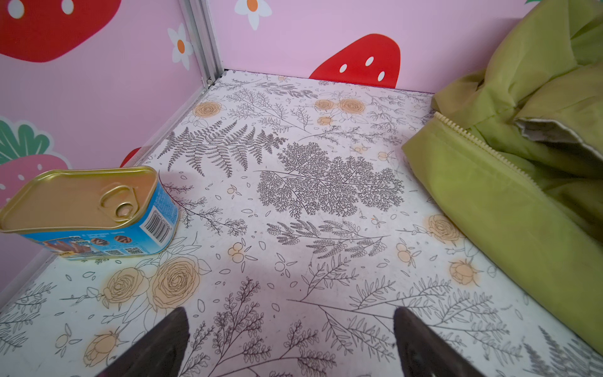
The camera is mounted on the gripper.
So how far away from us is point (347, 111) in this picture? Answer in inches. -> 12.0 in
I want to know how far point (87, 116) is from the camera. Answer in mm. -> 255 mm
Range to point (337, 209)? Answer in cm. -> 20.6 cm
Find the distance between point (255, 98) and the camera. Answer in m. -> 0.328 m
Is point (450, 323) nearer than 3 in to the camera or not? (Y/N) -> N
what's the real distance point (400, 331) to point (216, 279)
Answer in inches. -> 5.2 in
